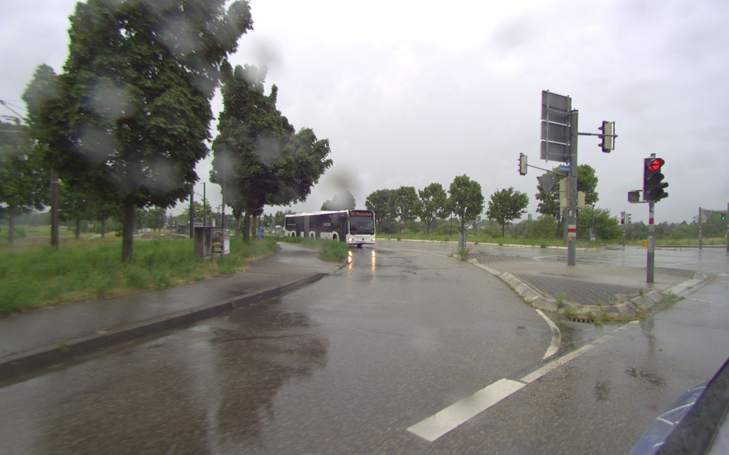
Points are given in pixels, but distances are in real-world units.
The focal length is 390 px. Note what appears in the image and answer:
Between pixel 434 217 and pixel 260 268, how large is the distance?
2372 inches

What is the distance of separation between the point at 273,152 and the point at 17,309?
597 inches

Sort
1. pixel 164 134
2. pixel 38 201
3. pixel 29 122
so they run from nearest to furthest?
pixel 164 134
pixel 29 122
pixel 38 201

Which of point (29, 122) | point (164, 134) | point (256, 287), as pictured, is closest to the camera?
point (256, 287)

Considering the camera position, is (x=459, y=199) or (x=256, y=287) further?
(x=459, y=199)

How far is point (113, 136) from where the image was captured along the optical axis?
949cm

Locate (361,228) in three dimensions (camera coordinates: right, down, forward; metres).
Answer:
(-0.25, 0.06, 31.15)

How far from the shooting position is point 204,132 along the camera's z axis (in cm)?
1063

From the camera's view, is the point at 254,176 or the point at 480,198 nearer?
the point at 254,176

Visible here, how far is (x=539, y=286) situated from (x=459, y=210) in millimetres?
53005

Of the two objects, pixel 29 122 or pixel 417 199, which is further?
pixel 417 199

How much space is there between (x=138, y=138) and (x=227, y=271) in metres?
4.02

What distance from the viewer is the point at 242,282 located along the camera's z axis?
924cm

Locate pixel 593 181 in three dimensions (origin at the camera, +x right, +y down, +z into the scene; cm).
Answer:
(2648, -515, 4554)

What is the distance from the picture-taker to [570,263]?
51.9 feet

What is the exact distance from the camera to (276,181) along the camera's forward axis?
64.5 feet

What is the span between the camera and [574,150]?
1571 cm

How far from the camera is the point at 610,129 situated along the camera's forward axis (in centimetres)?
1738

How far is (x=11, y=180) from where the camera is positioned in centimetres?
2507

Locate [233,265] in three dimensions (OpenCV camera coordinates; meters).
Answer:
(-3.88, 1.08, 11.43)

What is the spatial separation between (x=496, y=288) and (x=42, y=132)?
11.4 meters

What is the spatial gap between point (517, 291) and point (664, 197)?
18.3 feet

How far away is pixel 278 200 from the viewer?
19.5 m
